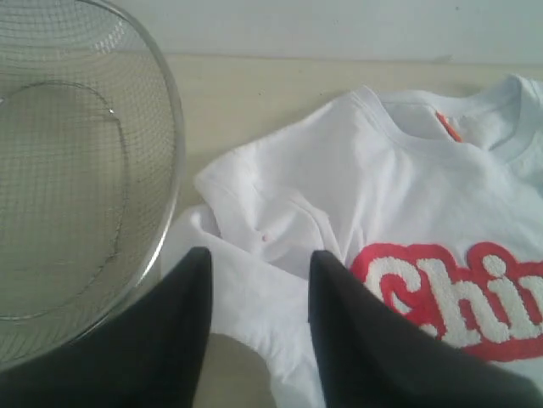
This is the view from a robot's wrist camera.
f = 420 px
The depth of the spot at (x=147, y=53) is 14 in.
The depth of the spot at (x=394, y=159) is 14 in.
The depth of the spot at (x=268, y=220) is 11 in.
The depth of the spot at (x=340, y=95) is 17 in.
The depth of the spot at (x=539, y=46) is 18 in.
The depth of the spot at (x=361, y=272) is 12 in.
